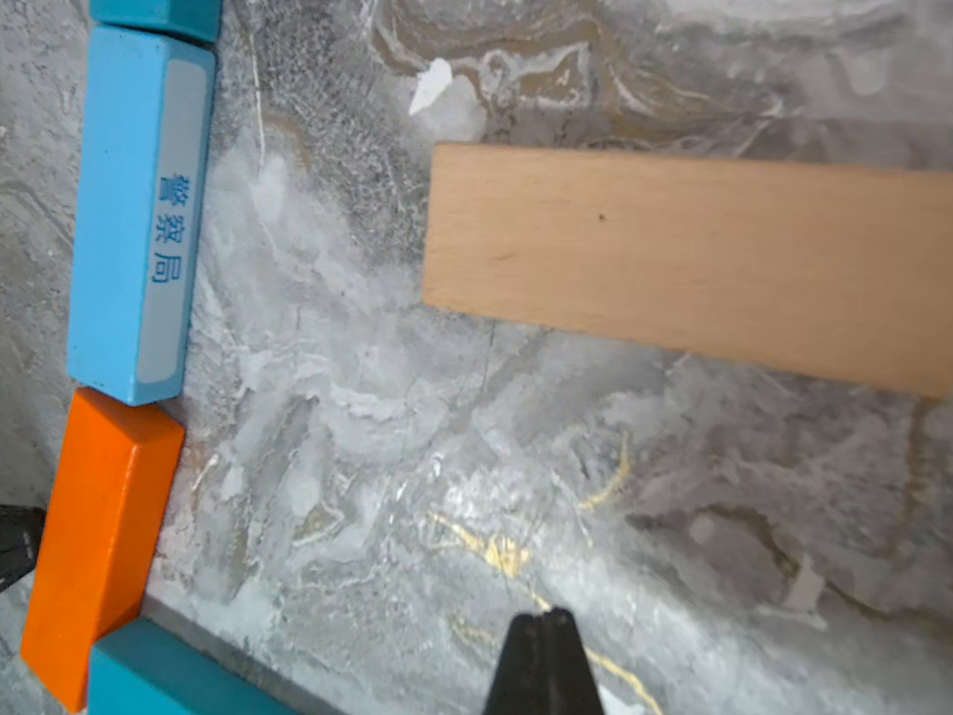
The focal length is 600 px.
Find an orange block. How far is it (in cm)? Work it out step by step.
Position in the image: (121, 450)
Edges: (41, 541), (149, 567)
Span in pixels = sqrt((149 - 41)^2 + (567 - 541)^2) = 111 px
Real span ≈ 3.1 cm
Depth = focal length * real span / span in pixels = 600 * 3.1 / 111 = 16.8 cm
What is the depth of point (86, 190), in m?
0.15
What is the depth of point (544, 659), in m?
0.08
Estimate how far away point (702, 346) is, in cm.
9.7
